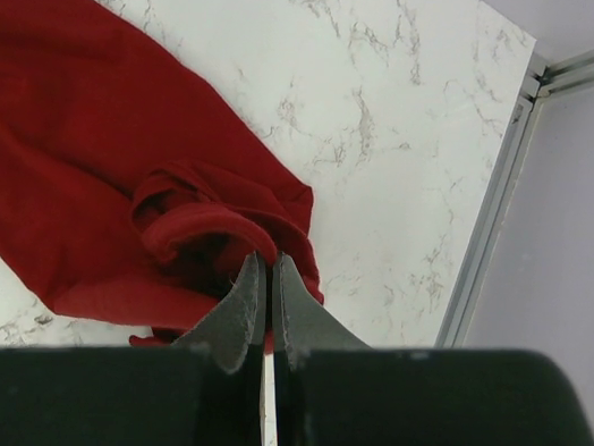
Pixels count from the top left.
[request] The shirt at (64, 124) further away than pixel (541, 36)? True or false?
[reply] False
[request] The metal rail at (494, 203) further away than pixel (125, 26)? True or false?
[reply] True
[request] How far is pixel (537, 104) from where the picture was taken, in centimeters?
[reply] 55.3
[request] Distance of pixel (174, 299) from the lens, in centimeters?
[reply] 30.0
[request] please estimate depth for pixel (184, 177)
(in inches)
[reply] 13.9
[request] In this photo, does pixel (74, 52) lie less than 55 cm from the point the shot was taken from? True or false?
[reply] True
